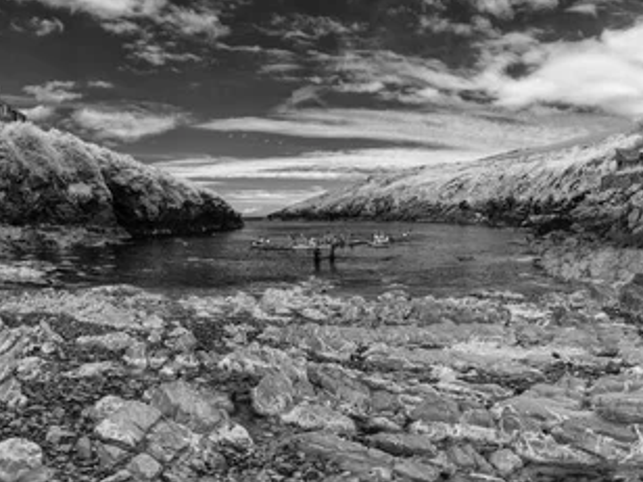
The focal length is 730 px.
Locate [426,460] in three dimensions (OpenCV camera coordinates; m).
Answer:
(1.94, 4.03, 13.26)

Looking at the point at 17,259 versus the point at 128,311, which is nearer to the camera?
the point at 128,311

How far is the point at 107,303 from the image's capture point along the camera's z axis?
26.5m

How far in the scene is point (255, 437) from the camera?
47.6 ft

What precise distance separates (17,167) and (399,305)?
43.0 m

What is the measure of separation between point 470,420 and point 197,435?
5434 millimetres

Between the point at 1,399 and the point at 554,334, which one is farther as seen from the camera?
the point at 554,334

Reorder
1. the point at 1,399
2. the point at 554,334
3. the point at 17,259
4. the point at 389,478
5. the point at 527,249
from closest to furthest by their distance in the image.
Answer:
1. the point at 389,478
2. the point at 1,399
3. the point at 554,334
4. the point at 17,259
5. the point at 527,249

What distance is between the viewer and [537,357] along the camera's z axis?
20741 millimetres

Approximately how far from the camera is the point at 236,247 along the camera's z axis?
6763 cm

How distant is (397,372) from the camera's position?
19459mm

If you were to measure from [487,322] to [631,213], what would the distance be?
2734cm

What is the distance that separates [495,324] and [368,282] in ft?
53.7

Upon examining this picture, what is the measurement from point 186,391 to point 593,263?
107ft

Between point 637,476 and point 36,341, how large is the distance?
1499 centimetres

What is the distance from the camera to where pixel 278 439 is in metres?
14.3

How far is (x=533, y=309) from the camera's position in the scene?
98.2 feet

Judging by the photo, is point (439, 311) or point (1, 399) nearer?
point (1, 399)

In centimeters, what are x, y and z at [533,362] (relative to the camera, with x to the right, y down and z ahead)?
(606, 347, 2033)

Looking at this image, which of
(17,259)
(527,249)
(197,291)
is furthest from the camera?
(527,249)

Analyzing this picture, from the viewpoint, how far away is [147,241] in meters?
71.6

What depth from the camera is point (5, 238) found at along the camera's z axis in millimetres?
54180

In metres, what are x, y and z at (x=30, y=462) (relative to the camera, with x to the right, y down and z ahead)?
(-4.82, 3.71, 12.89)
